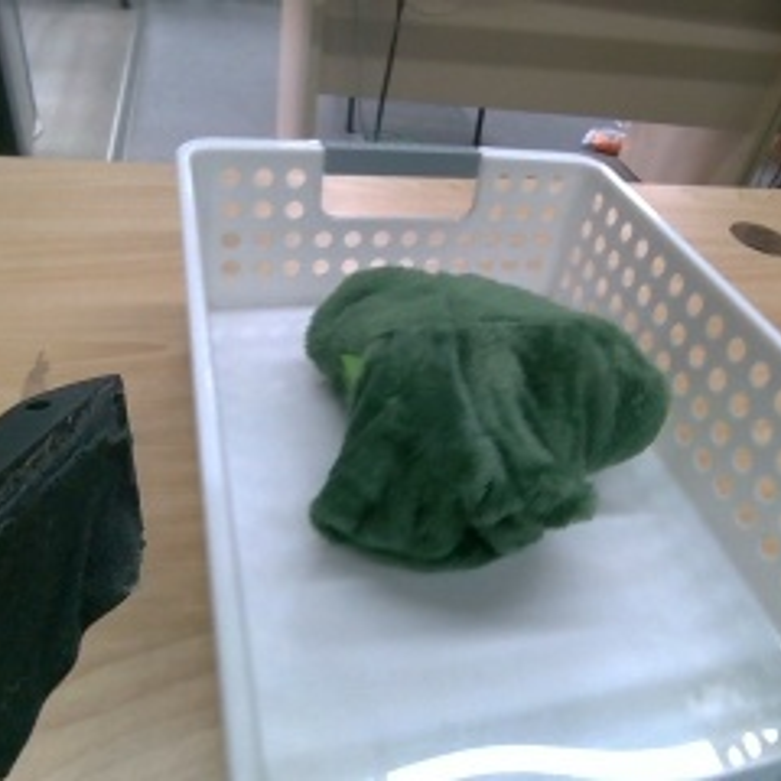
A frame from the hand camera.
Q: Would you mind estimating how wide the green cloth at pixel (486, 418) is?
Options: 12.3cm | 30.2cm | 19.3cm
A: 12.3cm
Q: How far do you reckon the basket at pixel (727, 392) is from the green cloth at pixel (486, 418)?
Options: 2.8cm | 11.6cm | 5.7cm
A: 11.6cm
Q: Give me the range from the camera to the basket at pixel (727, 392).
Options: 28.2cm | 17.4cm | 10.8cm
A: 28.2cm
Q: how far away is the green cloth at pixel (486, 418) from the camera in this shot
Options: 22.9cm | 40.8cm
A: 22.9cm
